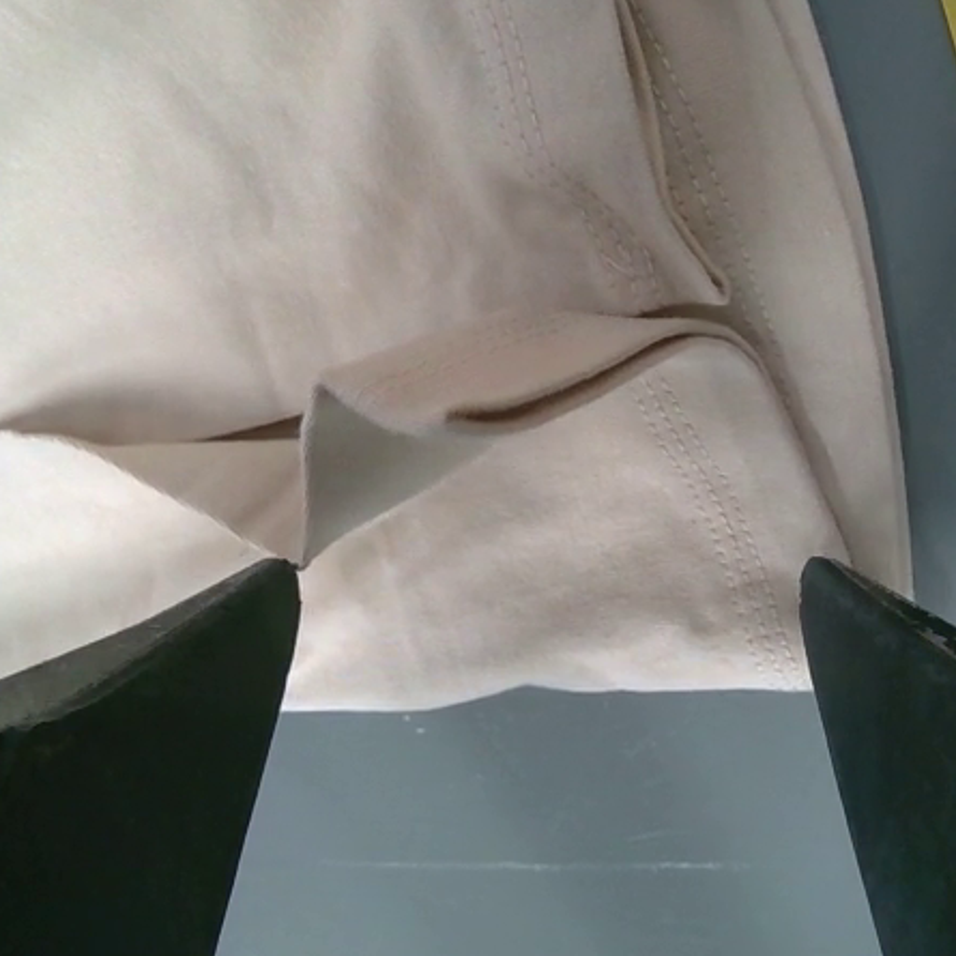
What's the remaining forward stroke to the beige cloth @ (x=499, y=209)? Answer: around 5.1cm
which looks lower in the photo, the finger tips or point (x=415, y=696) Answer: point (x=415, y=696)
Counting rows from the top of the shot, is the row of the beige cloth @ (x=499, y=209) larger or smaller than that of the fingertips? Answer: smaller
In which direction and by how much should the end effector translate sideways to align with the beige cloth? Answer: 0.9cm to the left
